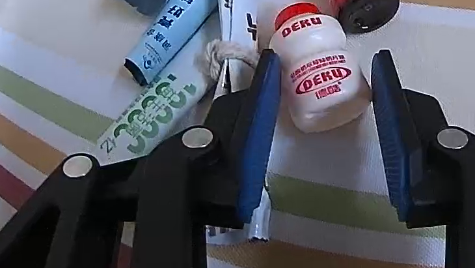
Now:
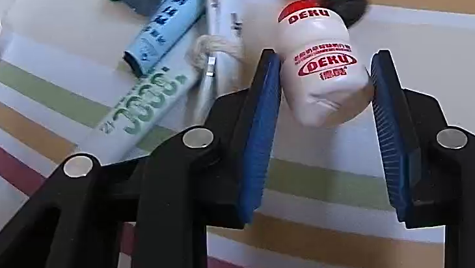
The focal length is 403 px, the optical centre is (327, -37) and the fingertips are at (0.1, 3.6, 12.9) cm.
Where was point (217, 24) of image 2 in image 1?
[230, 26]
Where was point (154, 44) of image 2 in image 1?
[159, 50]
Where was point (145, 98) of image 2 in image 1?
[149, 111]
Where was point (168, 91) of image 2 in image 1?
[176, 103]
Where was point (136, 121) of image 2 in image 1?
[140, 138]
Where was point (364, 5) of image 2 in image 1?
[396, 5]
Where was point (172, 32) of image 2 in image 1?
[179, 35]
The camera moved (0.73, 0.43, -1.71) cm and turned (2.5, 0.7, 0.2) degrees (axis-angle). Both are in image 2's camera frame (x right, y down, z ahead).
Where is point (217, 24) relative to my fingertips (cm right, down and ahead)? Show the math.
Same point in image 1: (230, 26)
Lens distortion: small
With the camera's turn undone = (230, 26) rotated by (-2.5, -0.7, -0.2) degrees = (224, 45)
Shift in y = 45 − 24 = 21 px
Pixels from centre = 45 − (-37) = 82 px
Depth = (focal length × move down − pixels from centre × move ahead) ÷ shift = (403 × 0.43 − 82 × (-1.71)) ÷ 21 = (173.29 − (-140.22)) ÷ 21 = 313.51 ÷ 21 = 14.9 cm
Right of the camera = (x − centre x) × depth ÷ focal length = (217 − 327) × 14.9 ÷ 403 = -4.1 cm
Down from the camera = (y − centre y) × depth ÷ focal length = (24 − (-37)) × 14.9 ÷ 403 = 2.3 cm
Offset = (right, down, depth) − fingertips = (-4.1, 2.3, 14.9) − (0.1, 3.6, 12.9) = (-4.2, -1.3, 2.0) cm
Between the fingers? no
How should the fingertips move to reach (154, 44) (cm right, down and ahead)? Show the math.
Same point in image 1: (159, 50)
Lens distortion: significant, but it mostly cancels in the depth
With the camera's turn undone = (159, 50) rotated by (-2.5, -0.7, -0.2) degrees = (152, 70)
Shift in y = 70 − 44 = 26 px
Pixels from centre = 70 − (-37) = 107 px
Depth = (focal length × move down − pixels from centre × move ahead) ÷ shift = (403 × 0.43 − 107 × (-1.71)) ÷ 26 = (173.29 − (-182.97)) ÷ 26 = 356.26 ÷ 26 = 13.7 cm
Right of the camera ≈ -6.4 cm
Down from the camera ≈ 3.0 cm
Offset = (right, down, depth) − fingertips = (-6.4, 3.0, 13.7) − (0.1, 3.6, 12.9) = (-6.5, -0.6, 0.8) cm
Between the fingers? no
